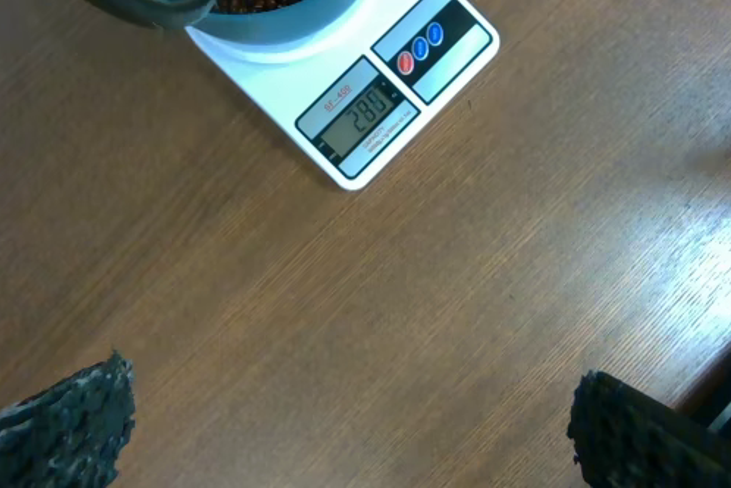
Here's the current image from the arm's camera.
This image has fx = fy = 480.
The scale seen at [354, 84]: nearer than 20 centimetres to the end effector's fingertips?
Nope.
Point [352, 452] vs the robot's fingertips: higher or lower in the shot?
Lower.
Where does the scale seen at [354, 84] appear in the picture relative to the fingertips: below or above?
Above.
